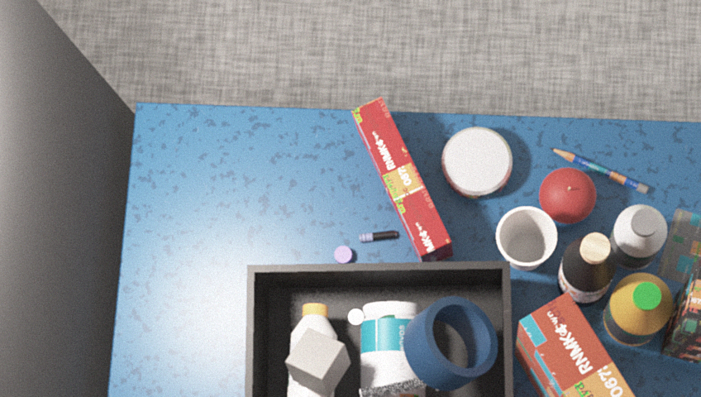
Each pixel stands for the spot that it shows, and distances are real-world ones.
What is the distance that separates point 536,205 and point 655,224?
200 mm

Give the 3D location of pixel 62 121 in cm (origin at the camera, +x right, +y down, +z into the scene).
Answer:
(-32.3, -8.7, 163.8)

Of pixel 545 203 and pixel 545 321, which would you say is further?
pixel 545 203

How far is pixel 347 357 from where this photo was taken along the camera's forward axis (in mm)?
1649

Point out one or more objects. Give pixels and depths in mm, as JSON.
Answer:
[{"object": "pencil", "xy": [603, 170], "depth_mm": 1771}]

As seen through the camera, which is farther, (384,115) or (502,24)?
(502,24)

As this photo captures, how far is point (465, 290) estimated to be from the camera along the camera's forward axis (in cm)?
176.1

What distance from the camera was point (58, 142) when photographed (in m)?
1.626

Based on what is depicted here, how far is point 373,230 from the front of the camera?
5.875 ft

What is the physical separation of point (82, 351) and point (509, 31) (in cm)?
131.1

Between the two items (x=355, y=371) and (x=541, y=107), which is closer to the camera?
(x=355, y=371)

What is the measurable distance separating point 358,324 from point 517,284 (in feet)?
0.647

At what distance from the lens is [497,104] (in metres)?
2.762

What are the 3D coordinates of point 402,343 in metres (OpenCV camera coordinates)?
(0.060, 0.167, 1.681)

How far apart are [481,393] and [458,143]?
0.987 feet

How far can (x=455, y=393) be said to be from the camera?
68.31 inches

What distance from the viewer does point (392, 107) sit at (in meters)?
2.780

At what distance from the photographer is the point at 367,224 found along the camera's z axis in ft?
5.883
